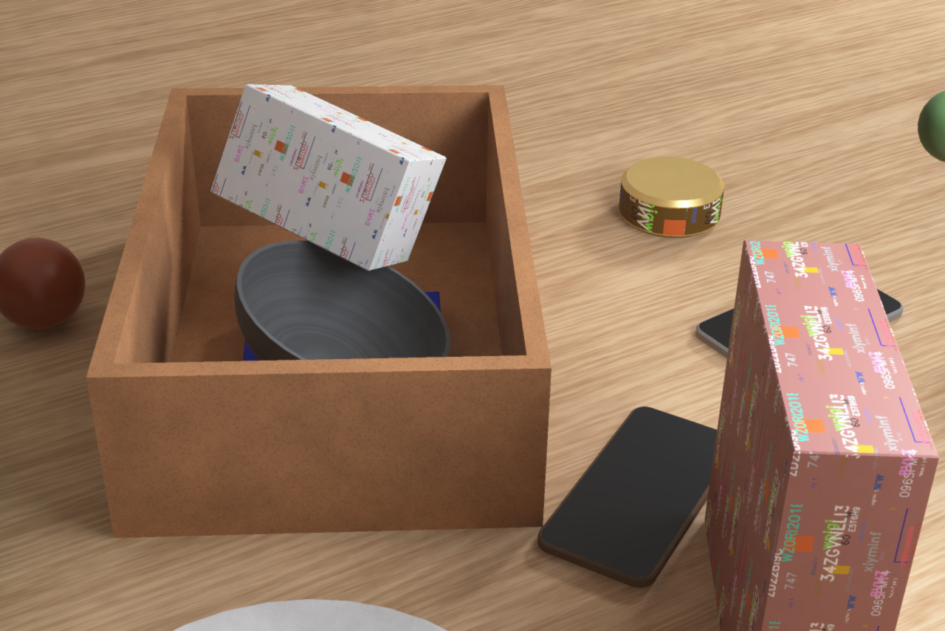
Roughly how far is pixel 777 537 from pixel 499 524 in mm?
256

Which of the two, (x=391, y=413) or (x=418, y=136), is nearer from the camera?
(x=391, y=413)

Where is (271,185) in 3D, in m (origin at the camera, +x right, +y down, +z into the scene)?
(-0.137, -0.088, 0.955)

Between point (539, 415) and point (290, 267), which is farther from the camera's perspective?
point (290, 267)

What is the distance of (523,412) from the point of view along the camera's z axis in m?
0.812

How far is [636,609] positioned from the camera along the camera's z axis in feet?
2.643

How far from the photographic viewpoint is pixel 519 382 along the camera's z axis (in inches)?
31.50

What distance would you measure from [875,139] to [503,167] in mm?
474

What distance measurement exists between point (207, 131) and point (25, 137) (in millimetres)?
271

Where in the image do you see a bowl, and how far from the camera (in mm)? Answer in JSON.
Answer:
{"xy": [332, 308], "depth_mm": 972}

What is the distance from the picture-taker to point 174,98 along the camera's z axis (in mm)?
1082

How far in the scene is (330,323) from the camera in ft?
3.176

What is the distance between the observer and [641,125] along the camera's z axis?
1325mm

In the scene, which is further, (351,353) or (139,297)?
(351,353)

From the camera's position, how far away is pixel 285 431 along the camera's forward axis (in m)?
0.811

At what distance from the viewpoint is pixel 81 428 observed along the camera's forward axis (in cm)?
93.6

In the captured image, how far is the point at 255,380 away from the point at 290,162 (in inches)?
8.28

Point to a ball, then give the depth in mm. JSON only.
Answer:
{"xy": [40, 284], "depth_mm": 990}

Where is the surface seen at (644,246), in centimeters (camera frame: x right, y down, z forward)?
(14.0, -5.6, 114.1)
